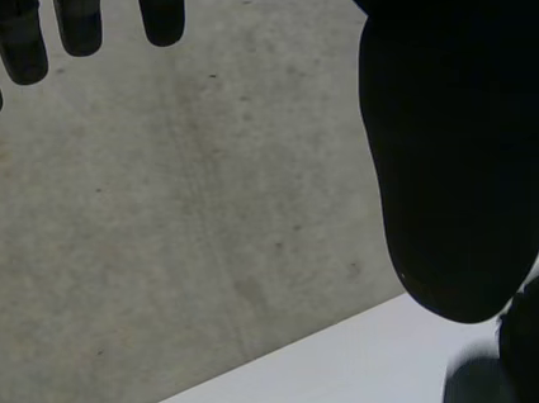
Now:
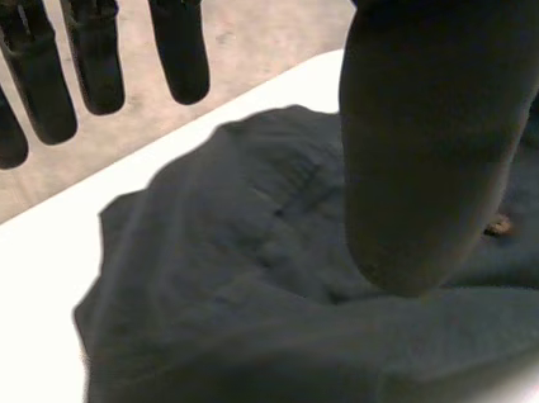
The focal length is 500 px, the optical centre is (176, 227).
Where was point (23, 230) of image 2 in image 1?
[242, 388]
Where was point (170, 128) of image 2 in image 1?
[386, 295]
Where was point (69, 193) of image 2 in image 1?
[284, 353]
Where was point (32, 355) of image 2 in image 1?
out of view
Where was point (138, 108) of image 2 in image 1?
[357, 274]
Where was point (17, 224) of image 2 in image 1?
[234, 380]
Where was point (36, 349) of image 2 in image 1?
out of view
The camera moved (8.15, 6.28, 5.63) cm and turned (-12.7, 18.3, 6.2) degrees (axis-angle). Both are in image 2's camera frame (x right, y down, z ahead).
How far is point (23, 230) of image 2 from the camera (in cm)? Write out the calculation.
In image 1: (242, 388)
Lens distortion: small
With the camera's turn undone = (242, 388) rotated by (12.7, -18.3, -6.2) degrees = (92, 273)
Shift in x = 92 − 23 = 69 px
Pixels from centre = 92 − 176 = -84 px
Depth = (focal length × move right − pixels from centre × move ahead) ÷ shift = (500 × 8.15 − (-84) × 5.63) ÷ 69 = (4075 − (-472.92)) ÷ 69 = 4547.92 ÷ 69 = 65.9 cm
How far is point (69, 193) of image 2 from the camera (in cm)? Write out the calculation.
In image 1: (284, 353)
Lens distortion: small
With the camera's turn undone = (284, 353) rotated by (12.7, -18.3, -6.2) degrees = (128, 234)
Shift in x = 128 − 69 = 59 px
Pixels from centre = 128 − 176 = -48 px
Depth = (focal length × move right − pixels from centre × move ahead) ÷ shift = (500 × 8.15 − (-48) × 5.63) ÷ 59 = (4075 − (-270.24)) ÷ 59 = 4345.24 ÷ 59 = 73.6 cm
